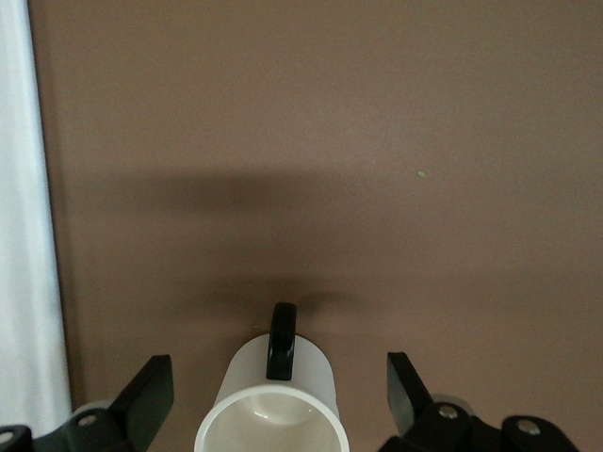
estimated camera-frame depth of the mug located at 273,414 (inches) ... 11.9
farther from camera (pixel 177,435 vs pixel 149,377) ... pixel 177,435
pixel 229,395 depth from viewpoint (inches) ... 8.7
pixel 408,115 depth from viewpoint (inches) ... 10.5
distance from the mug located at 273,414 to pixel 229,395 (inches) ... 3.9
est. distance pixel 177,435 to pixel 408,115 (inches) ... 12.8
